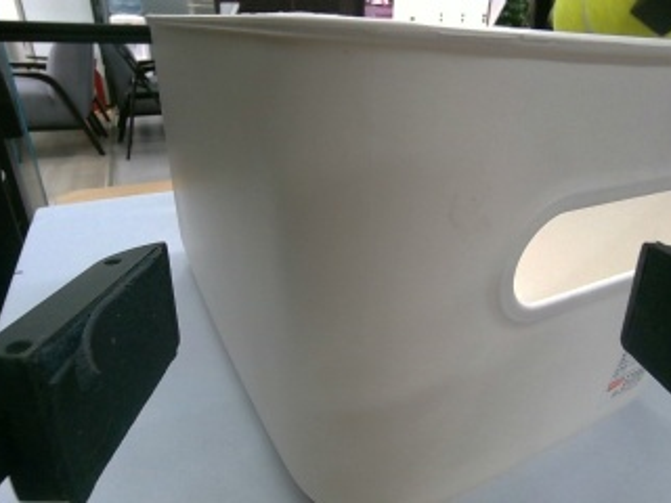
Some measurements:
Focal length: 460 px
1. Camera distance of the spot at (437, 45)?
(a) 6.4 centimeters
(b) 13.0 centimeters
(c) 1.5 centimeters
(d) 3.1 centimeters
a
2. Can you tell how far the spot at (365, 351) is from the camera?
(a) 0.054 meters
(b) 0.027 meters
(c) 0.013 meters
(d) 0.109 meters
d
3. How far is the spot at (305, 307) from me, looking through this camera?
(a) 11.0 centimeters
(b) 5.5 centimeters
a
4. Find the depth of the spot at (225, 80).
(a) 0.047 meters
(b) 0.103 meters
b
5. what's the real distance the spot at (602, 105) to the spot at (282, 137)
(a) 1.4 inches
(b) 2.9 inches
b
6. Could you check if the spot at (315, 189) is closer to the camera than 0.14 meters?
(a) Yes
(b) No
a
